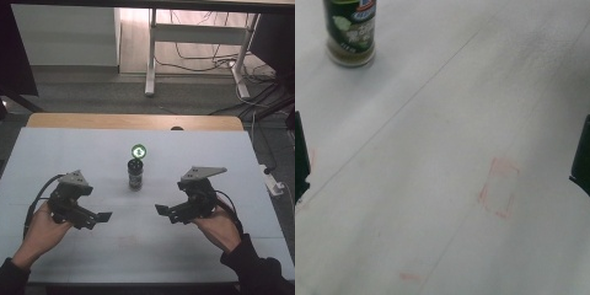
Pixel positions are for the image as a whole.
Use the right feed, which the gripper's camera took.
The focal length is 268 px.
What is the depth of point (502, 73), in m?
0.264
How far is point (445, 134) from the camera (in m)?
0.220
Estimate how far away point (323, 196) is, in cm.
17.9
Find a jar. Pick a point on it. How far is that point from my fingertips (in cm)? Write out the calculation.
Where the fingertips would meet: at (436, 136), depth ~ 10.8 cm
Jar: at (349, 32), depth ~ 19.2 cm
Forward = object depth - fingertip depth = 19.2 - 10.8 = 8.4 cm
Right of the fingertips ~ -5.9 cm
Down from the fingertips ~ -7.9 cm
Straight-line distance = sqrt(forward**2 + right**2 + down**2) = sqrt(8.4**2 + (-5.9)**2 + (-7.9)**2) = 13.0 cm
